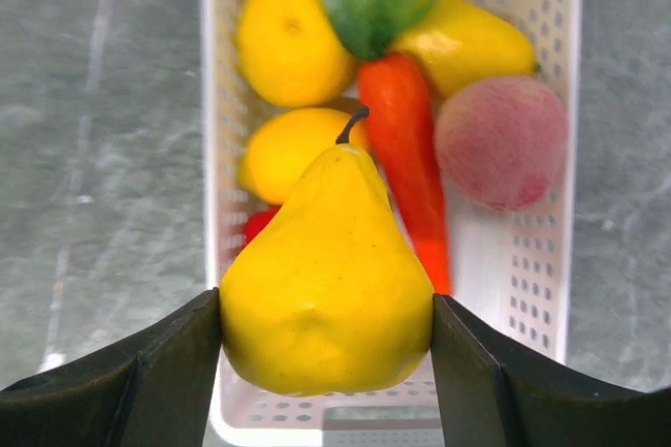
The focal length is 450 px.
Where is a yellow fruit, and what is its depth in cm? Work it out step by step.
Location: (295, 59)
Endpoints: (238, 53), (350, 53)
Apparent span = 350 - 238 = 112 px
Actual span ~ 6.7 cm
Distance from the camera = focal length * actual span / apparent span = 450 * 6.7 / 112 = 26.9 cm
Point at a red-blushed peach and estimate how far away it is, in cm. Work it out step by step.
Location: (502, 119)
Endpoints: (501, 76), (501, 210)
Apparent span = 210 - 76 = 134 px
Actual span ~ 7.1 cm
Distance from the camera = focal length * actual span / apparent span = 450 * 7.1 / 134 = 23.8 cm
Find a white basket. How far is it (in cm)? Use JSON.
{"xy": [511, 247], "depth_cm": 32.4}
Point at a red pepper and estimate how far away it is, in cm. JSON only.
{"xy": [392, 83], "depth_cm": 26.1}
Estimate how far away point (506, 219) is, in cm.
33.3
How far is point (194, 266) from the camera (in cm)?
33.7
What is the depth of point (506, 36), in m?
0.269
